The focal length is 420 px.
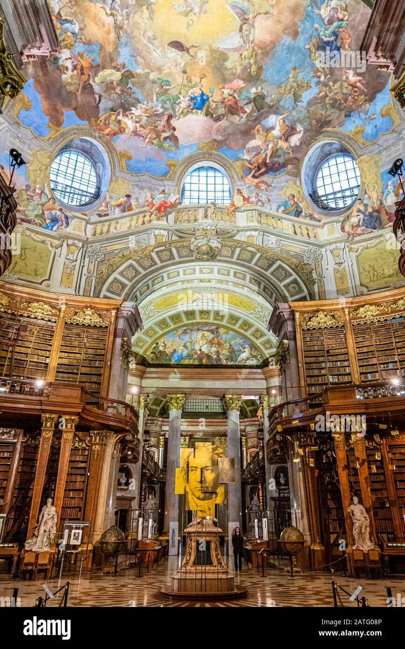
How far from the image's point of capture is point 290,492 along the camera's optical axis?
14797mm

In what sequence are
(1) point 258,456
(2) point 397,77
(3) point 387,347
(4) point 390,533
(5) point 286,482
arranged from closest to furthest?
1. (2) point 397,77
2. (4) point 390,533
3. (3) point 387,347
4. (5) point 286,482
5. (1) point 258,456

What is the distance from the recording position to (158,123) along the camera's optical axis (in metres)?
17.3

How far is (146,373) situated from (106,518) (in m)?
10.7

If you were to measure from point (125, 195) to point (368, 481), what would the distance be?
13839 millimetres

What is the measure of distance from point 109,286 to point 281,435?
28.9 ft

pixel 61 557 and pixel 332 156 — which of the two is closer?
pixel 61 557

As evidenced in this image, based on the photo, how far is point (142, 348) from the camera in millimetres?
23031

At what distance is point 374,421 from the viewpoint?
1170 cm

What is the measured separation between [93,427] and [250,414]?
16740 mm

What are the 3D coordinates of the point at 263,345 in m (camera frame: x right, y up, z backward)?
(3.32, -1.15, -22.64)

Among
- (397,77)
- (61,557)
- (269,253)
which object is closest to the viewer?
(397,77)

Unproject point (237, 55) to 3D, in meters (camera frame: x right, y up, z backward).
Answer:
(1.39, 10.69, -16.58)

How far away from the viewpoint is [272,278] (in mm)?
17594

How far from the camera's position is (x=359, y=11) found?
46.0ft

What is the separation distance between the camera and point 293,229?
1750cm

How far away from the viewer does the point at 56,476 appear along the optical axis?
12.1m

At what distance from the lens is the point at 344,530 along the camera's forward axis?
12508 millimetres

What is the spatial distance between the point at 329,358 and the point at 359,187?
22.9ft

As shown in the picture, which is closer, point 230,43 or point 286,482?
point 230,43

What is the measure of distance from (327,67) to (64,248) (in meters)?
12.2

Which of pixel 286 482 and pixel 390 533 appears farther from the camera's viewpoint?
pixel 286 482

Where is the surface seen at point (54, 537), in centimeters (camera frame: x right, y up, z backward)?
(-374, -537, -1053)
